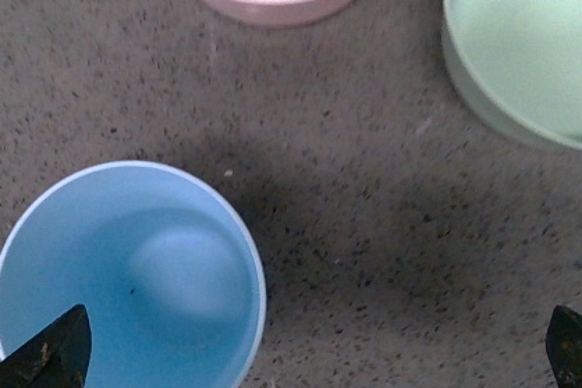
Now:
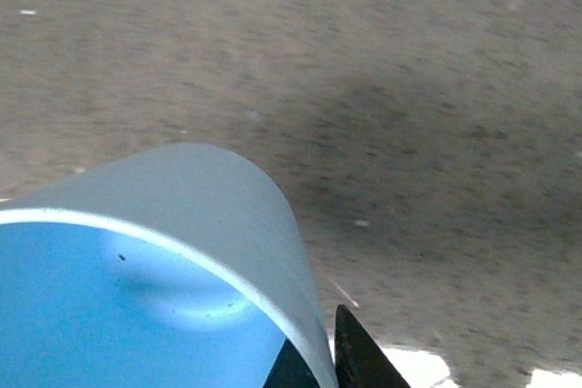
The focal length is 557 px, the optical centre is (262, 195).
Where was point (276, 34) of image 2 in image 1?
out of view
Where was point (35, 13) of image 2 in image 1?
out of view
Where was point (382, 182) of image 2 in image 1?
hidden
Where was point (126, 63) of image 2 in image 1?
out of view
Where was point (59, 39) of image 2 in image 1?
out of view
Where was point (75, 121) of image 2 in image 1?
out of view
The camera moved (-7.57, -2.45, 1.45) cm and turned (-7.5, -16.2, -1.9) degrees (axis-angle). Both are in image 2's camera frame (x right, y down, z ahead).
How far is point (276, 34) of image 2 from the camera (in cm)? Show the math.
In image 1: out of view, so can't triangulate
Estimated depth ~ 26.2 cm
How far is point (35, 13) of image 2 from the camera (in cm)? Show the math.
In image 1: out of view, so can't triangulate
Estimated depth ~ 31.0 cm
